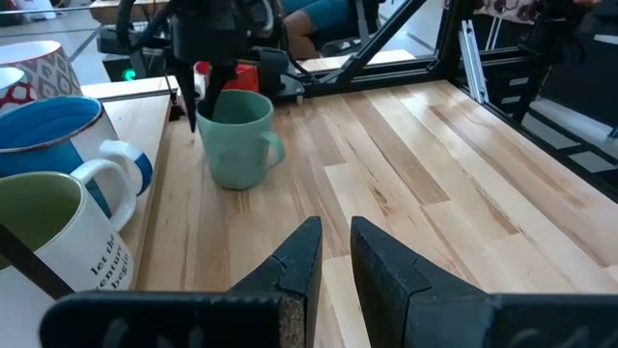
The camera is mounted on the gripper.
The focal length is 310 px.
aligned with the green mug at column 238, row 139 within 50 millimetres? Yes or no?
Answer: No
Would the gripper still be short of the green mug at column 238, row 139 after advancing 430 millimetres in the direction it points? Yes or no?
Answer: No
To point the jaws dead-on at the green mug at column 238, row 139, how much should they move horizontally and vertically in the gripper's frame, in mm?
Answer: Left by 91 millimetres / down by 25 millimetres
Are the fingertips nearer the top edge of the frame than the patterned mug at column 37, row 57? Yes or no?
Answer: No
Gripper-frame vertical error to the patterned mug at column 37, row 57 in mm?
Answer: Up by 63 millimetres
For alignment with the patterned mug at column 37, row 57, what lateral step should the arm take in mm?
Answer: Left by 325 millimetres
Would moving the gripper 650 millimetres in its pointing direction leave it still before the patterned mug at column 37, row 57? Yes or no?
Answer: No
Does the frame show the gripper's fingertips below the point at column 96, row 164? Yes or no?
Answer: Yes
